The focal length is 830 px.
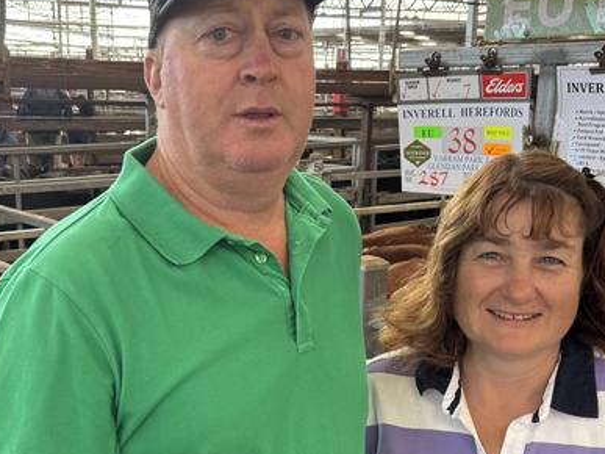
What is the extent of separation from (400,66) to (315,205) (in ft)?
4.11

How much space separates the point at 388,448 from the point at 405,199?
795 cm

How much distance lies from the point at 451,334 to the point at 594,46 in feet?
3.13

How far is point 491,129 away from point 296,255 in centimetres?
117

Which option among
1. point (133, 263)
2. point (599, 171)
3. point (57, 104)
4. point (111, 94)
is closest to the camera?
point (133, 263)

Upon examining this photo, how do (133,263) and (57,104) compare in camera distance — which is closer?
(133,263)

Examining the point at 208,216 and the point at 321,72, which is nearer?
the point at 208,216

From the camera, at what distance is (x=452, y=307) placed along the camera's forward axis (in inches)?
63.1

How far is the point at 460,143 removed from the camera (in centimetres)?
243

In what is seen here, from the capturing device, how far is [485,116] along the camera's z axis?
236cm

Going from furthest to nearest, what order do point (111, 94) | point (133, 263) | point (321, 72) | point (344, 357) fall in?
point (111, 94) → point (321, 72) → point (344, 357) → point (133, 263)

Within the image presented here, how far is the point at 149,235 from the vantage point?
117 centimetres

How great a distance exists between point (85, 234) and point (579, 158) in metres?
1.43

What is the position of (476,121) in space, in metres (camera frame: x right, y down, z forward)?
(0.50, -0.30, 2.39)

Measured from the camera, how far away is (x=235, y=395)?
3.78 ft

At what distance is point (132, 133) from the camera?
13.7 metres

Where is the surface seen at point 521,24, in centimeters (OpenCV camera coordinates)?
(63, -59, 241)

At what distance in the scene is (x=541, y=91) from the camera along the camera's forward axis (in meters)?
2.29

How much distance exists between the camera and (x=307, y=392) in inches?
49.6

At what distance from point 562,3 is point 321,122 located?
27.8 ft

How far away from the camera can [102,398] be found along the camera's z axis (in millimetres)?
1050

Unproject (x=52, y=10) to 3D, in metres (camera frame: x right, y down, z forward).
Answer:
(-8.14, -7.05, 27.36)

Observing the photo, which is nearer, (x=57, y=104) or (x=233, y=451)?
(x=233, y=451)
